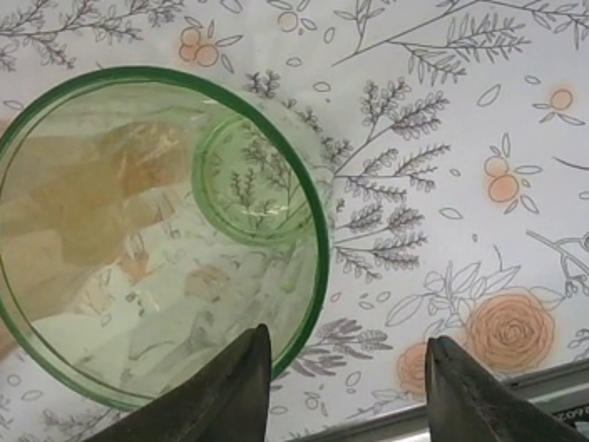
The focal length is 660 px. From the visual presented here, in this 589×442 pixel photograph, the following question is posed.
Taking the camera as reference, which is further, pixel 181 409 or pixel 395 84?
pixel 395 84

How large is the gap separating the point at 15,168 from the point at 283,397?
0.187 meters

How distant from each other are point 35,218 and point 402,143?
156 millimetres

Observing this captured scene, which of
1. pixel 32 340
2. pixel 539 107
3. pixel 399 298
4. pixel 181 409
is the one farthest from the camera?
pixel 399 298

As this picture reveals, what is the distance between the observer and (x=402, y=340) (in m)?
0.294

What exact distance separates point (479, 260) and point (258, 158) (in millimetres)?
106

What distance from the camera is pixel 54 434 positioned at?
33.2 cm

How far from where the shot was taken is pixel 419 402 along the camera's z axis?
0.982 ft

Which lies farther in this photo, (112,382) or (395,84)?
(395,84)

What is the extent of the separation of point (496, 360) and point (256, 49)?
172mm

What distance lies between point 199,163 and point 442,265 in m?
0.114

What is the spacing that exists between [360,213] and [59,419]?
182 millimetres

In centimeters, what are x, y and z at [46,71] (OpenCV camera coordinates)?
(-10.5, -6.3, 29.5)

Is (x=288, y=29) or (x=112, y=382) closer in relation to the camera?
(x=112, y=382)

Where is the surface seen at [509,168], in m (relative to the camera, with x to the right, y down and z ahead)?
(0.091, -0.022, 0.272)

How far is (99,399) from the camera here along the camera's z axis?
0.532 ft

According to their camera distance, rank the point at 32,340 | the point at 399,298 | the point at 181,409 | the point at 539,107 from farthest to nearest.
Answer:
the point at 399,298, the point at 539,107, the point at 32,340, the point at 181,409

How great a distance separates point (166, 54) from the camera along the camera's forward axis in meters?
0.286

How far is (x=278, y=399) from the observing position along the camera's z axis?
1.015ft

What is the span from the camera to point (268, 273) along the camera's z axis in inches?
11.12

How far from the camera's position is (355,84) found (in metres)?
0.276

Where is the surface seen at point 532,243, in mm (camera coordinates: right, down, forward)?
(103, 10, 277)

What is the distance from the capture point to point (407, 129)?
0.276 m
